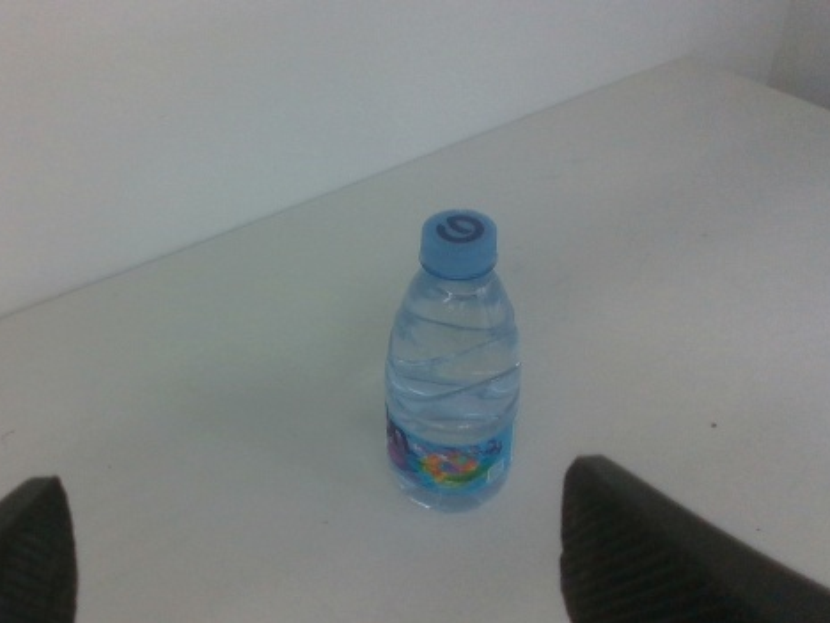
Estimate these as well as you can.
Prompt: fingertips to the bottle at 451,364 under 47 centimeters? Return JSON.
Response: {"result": true}

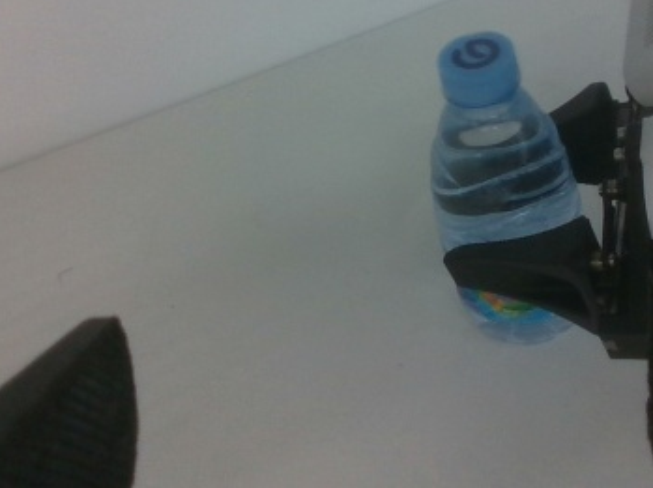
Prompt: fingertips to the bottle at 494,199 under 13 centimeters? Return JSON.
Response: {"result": false}

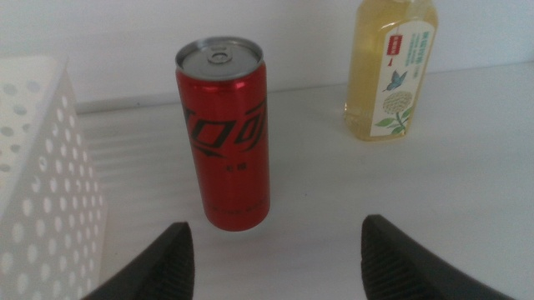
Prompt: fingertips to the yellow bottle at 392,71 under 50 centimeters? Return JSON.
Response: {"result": true}

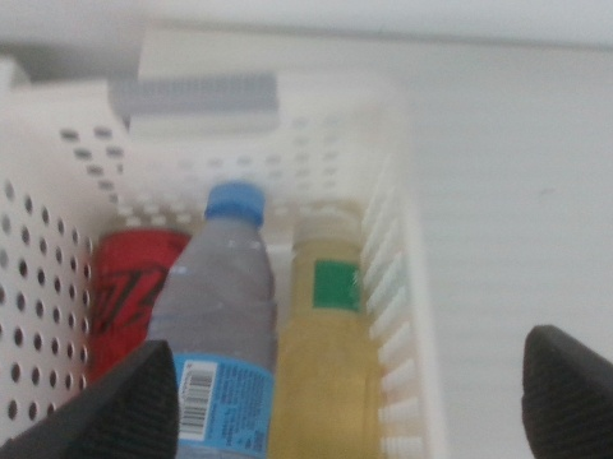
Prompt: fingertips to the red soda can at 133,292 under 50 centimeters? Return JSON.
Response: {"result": true}

